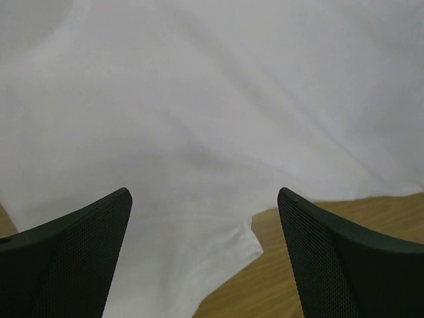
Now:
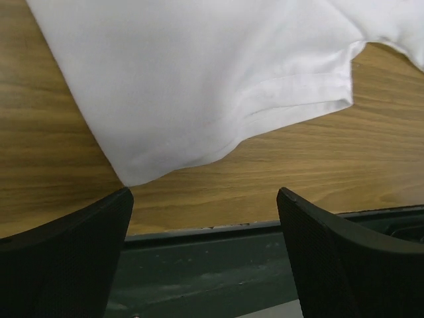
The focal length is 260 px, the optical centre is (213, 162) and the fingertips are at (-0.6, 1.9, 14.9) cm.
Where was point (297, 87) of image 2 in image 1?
[219, 258]
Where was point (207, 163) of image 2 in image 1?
out of view
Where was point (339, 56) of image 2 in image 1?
[240, 228]
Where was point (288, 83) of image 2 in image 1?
[213, 257]
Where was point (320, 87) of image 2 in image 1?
[234, 254]
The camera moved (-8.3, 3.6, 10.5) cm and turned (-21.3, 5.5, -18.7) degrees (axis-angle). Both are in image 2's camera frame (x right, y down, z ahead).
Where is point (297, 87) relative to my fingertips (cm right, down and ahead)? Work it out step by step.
Same point in image 1: (219, 258)
Lens distortion: small
Corrected for the turn = (219, 258) rotated by (21.3, -5.5, 18.7) degrees = (180, 152)
Parallax in x = 180 - 297 = -117 px
Pixels from centre = 180 - 213 = -33 px
Depth = (focal length * move right - pixels from centre * move ahead) / parallax = (260 * (-8.3) - (-33) * 10.5) / (-117) = (-2158 - (-346.5)) / (-117) = -1811.5 / (-117) = 15.5 cm
Right of the camera = (x - centre x) * depth / focal length = (297 - 213) * 15.5 / 260 = 5.0 cm
Down from the camera = (y - centre y) * depth / focal length = (87 - 162) * 15.5 / 260 = -4.5 cm
From the fingertips = (right, down, depth) - fingertips = (5.0, -4.5, 15.5) - (-0.6, 1.9, 14.9) = (5.6, -6.4, 0.6) cm
Between the fingers? no
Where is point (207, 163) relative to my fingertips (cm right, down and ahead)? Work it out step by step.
Same point in image 1: out of view, so can't triangulate
Depth ≈ 16.0 cm
Right of the camera = (x - centre x) * depth / focal length = (207 - 213) * 16.0 / 260 = -0.4 cm
Down from the camera = (y - centre y) * depth / focal length = (163 - 162) * 16.0 / 260 = 0.1 cm
From the fingertips = (right, down, depth) - fingertips = (-0.4, 0.1, 16.0) - (-0.6, 1.9, 14.9) = (0.2, -1.8, 1.1) cm
Between the fingers? no
